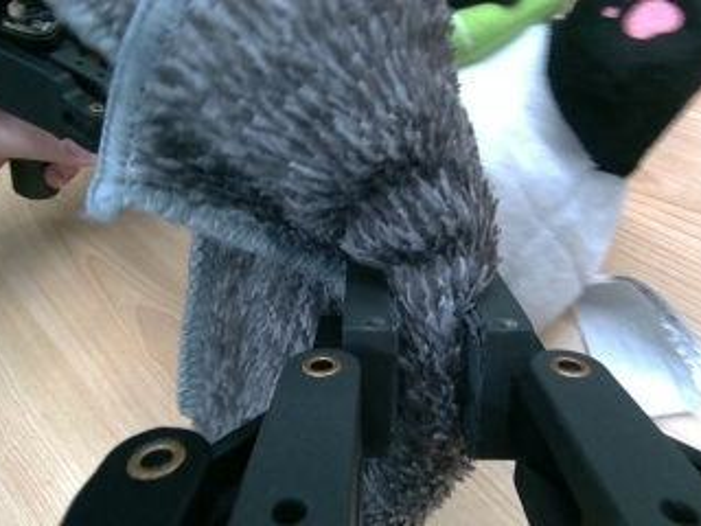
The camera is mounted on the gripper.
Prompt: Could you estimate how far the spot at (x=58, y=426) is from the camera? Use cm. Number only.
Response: 25.8

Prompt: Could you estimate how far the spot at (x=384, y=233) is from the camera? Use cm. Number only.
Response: 8.5

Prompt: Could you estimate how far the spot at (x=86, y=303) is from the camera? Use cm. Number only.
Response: 29.1

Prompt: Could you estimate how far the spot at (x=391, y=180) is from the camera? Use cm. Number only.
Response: 8.4

